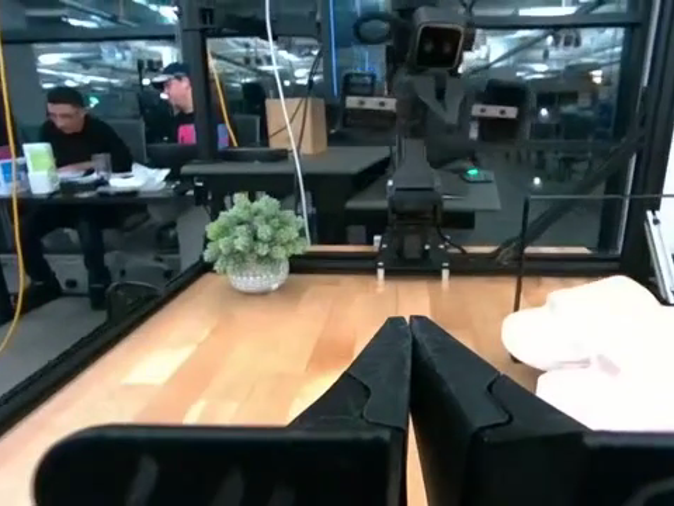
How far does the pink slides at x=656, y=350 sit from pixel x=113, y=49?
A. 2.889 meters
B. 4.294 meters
B.
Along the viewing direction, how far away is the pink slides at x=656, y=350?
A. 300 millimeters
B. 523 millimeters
A.
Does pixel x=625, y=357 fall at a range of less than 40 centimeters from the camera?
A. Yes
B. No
A.
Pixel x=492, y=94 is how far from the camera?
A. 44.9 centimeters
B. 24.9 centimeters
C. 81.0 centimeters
A.
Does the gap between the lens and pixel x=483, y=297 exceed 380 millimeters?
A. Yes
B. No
A.
